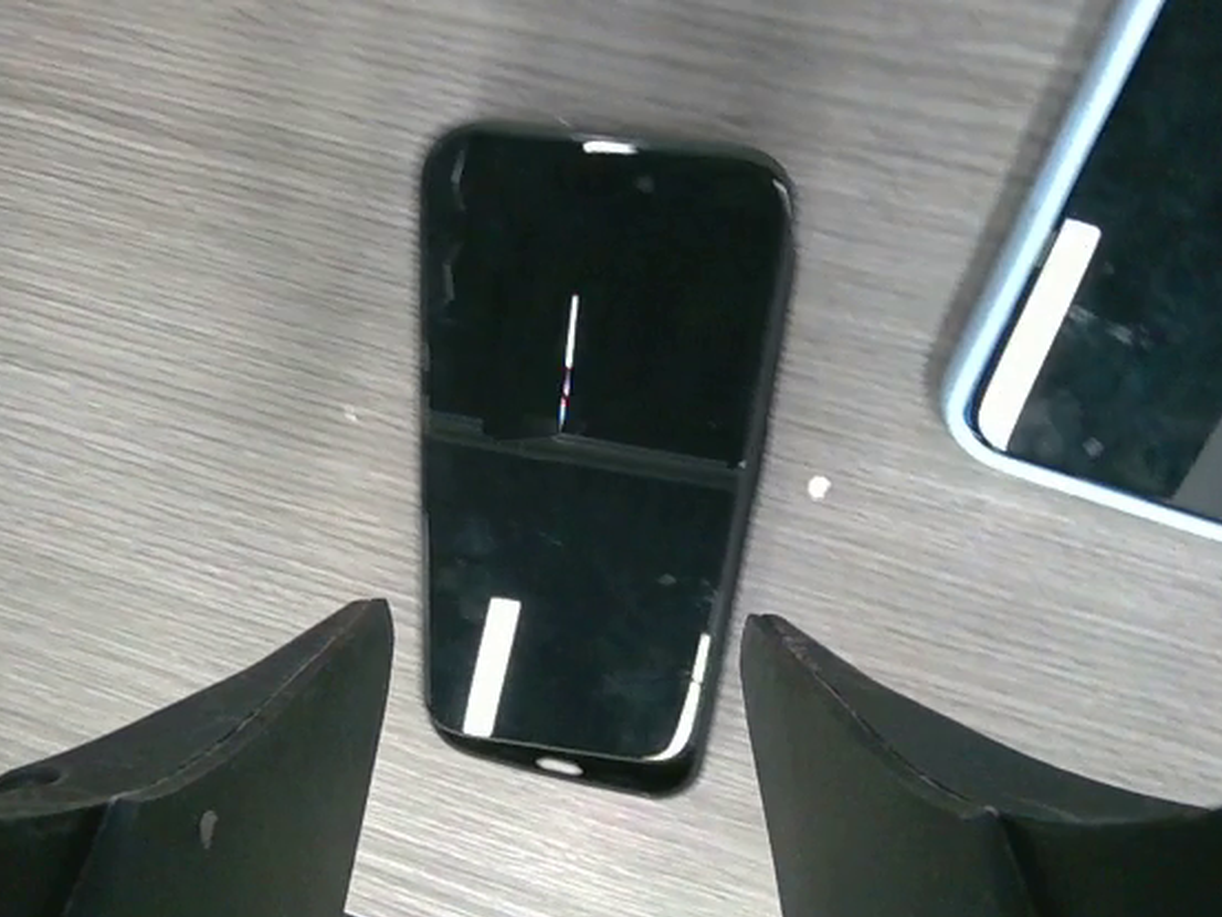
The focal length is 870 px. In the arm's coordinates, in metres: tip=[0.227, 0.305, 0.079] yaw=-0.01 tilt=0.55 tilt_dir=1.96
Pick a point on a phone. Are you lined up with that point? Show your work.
Phone: pixel (606, 275)
Spot straight below the gripper: (618, 528)
Gap right in the picture ≈ -0.004 m
Gap up in the picture ≈ 0.056 m
Picture right, in the arm's axes = (cos(yaw), sin(yaw)) = (cos(-0.01), sin(-0.01)) = (1.000, -0.010)
Picture up, in the arm's axes = (-sin(yaw), cos(yaw)) = (0.010, 1.000)
Move = gap right * picture right + gap up * picture up = -0.004 * (1.000, -0.010) + 0.056 * (0.010, 1.000) = (-0.003, 0.056) m
Target = tip + move = (0.227, 0.305) + (-0.003, 0.056) = (0.224, 0.361) m
Distance to move = sqrt((-0.003)^2 + 0.056^2) = 0.056 m
Lined up (within 0.02 m)? 0.056 >= 0.02, so no
